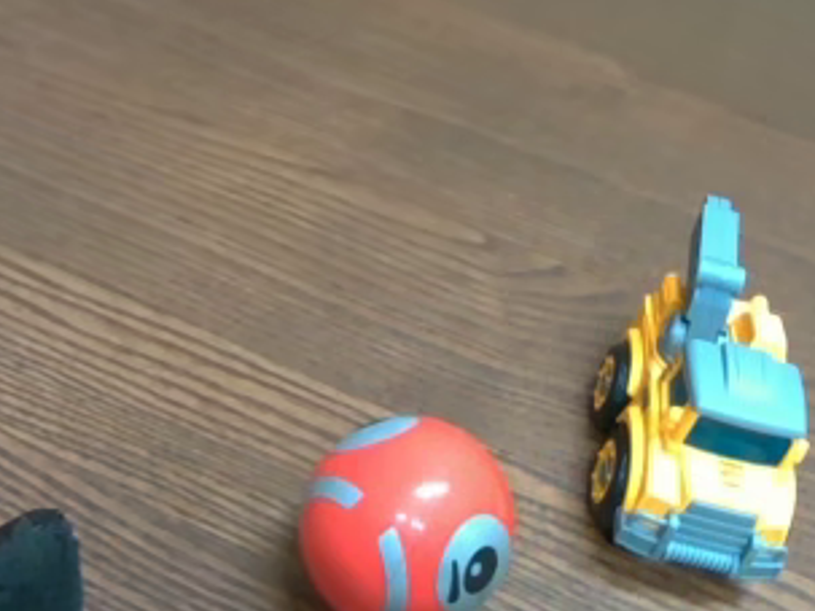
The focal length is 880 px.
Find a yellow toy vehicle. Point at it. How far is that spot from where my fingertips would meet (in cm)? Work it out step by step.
Where the fingertips would meet: at (505, 557), depth ≈ 9.5 cm
Yellow toy vehicle: at (697, 391), depth ≈ 27.0 cm
Ahead = object depth - fingertip depth = 27.0 - 9.5 = 17.5 cm
Right of the fingertips ≈ 5.8 cm
Down from the fingertips ≈ 1.1 cm
Distance = √(ahead² + right² + down²) = √(17.5² + 5.8² + 1.1²) = 18.5 cm
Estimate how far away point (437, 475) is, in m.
0.228
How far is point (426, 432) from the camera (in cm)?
24.1
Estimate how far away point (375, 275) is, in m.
0.371
